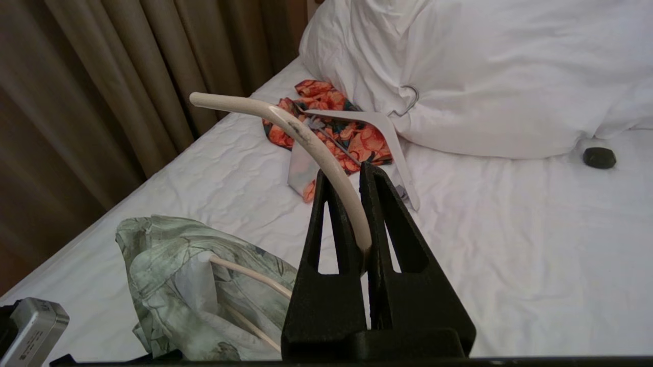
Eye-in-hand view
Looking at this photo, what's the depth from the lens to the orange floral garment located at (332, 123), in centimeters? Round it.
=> Around 89 cm.
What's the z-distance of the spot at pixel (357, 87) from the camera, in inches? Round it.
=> 35 in.
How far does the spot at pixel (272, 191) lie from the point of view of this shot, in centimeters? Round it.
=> 78 cm from the camera.
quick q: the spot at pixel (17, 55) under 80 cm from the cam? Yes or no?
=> No
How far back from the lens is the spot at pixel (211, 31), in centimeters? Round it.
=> It's 147 cm away.
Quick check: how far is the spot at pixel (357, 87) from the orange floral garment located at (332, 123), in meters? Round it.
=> About 0.12 m apart.
